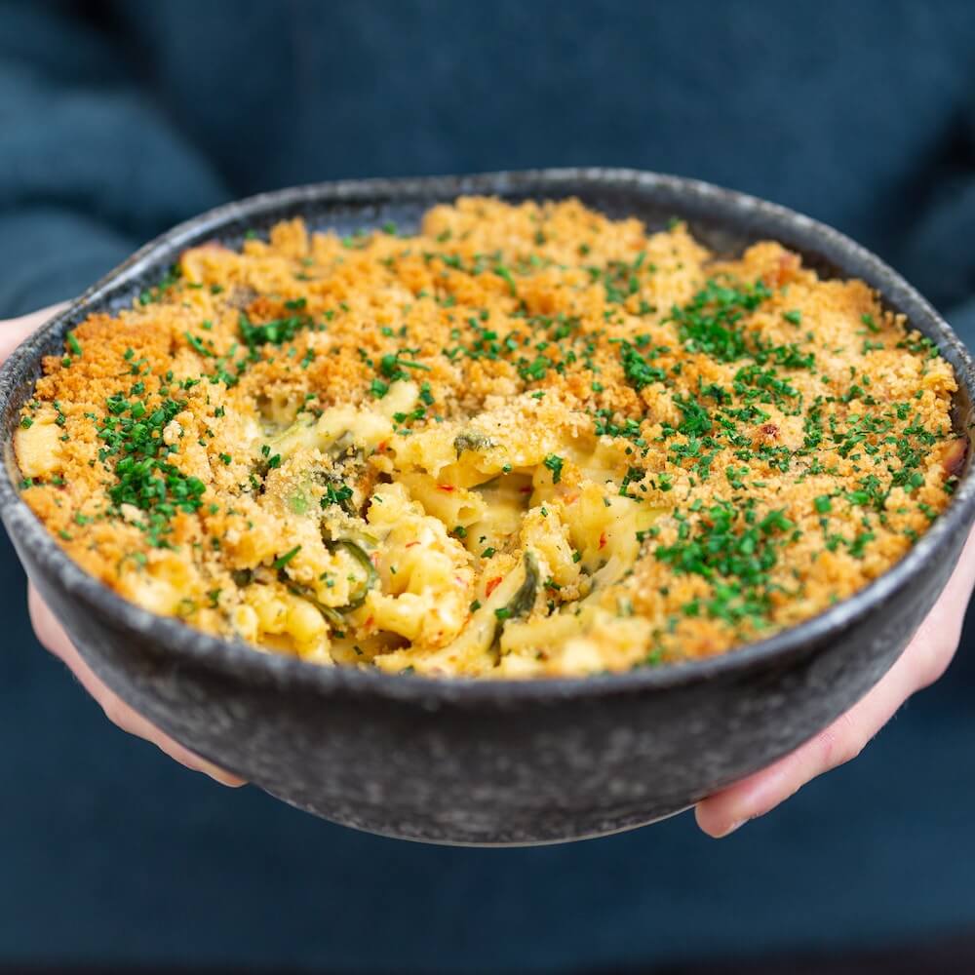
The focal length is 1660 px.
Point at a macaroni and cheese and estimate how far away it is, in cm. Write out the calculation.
Position in the image: (493, 444)
Edges: (16, 444), (957, 444)
Apparent span = 957 - 16 = 941 px
Actual span ~ 23.5 cm
Depth = focal length * actual span / apparent span = 1660 * 23.5 / 941 = 41.5 cm
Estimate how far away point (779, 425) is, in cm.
41.5
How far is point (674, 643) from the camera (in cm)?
34.2
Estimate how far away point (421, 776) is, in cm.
33.5
